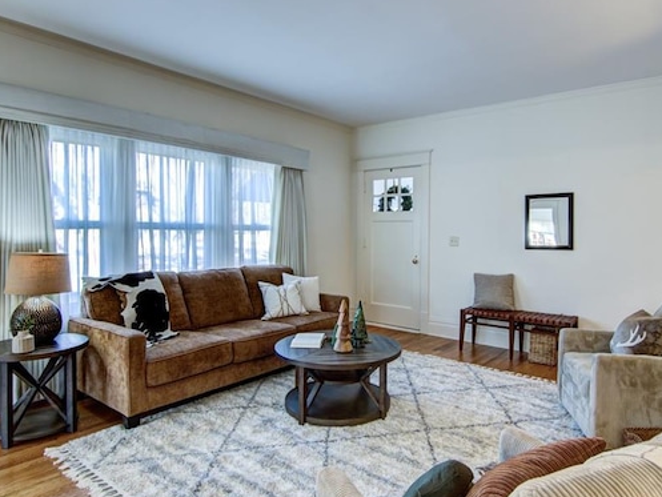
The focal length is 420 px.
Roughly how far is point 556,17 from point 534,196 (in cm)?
206

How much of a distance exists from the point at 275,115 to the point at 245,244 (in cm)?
154

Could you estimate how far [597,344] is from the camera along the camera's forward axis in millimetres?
2838

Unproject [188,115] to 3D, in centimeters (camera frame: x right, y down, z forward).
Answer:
(-135, -128, 414)

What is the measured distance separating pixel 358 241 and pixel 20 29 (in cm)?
406

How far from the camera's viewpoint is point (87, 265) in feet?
11.6

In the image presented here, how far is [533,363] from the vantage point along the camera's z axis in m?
3.99

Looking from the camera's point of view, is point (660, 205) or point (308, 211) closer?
point (660, 205)

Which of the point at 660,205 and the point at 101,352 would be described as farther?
the point at 660,205

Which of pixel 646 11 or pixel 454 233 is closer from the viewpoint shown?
pixel 646 11

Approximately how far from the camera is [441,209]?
5.05 m

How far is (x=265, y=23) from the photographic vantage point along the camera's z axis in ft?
9.40

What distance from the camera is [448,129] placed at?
496cm

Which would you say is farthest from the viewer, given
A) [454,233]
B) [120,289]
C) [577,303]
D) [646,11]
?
[454,233]

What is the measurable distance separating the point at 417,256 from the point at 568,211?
185 centimetres

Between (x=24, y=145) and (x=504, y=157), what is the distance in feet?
14.2

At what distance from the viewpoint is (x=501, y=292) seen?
440 centimetres

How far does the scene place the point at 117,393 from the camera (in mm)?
2822

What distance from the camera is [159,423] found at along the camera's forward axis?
2868 mm

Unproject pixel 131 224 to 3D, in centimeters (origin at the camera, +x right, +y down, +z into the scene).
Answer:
(-169, -21, 374)

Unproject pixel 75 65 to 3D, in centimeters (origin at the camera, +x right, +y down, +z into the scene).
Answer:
(-197, -142, 343)

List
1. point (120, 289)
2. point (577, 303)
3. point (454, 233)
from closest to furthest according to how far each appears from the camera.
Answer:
1. point (120, 289)
2. point (577, 303)
3. point (454, 233)

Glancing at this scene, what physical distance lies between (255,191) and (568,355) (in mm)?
3474
